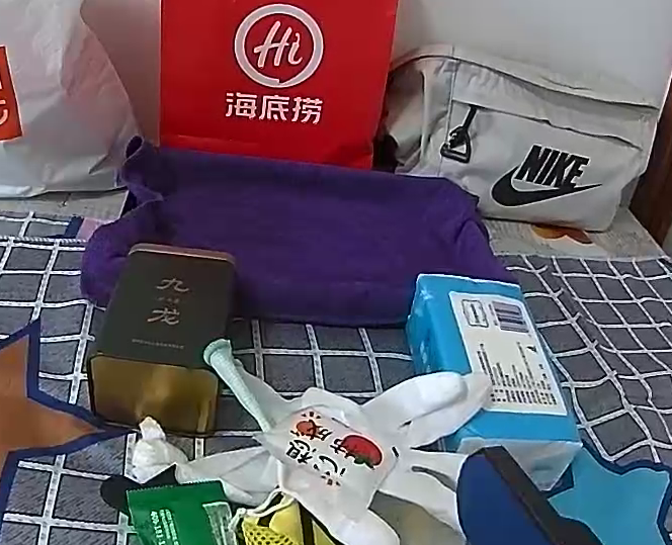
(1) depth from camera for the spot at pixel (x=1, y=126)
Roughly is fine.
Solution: approximately 19 inches
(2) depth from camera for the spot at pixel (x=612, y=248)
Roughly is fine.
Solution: approximately 28 inches
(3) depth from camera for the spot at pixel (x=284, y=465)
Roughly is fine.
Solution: approximately 11 inches
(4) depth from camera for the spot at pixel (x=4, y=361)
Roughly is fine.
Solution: approximately 15 inches
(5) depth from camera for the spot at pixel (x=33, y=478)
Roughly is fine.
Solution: approximately 12 inches
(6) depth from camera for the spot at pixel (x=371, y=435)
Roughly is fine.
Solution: approximately 13 inches
